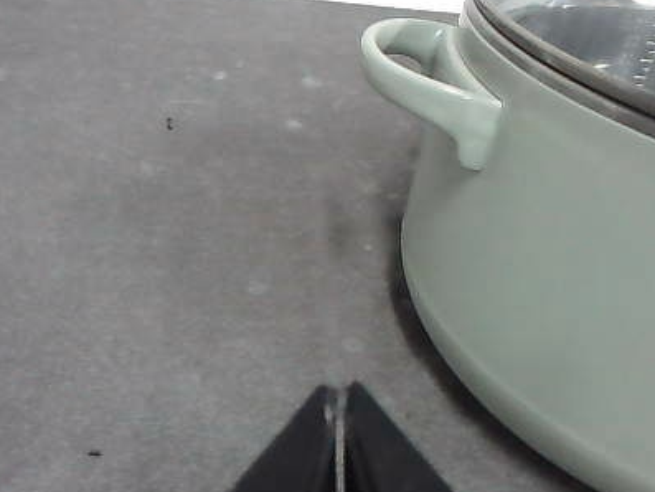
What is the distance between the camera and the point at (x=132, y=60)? 538mm.
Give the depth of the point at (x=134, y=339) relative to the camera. 302mm.
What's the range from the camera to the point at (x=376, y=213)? 403mm.
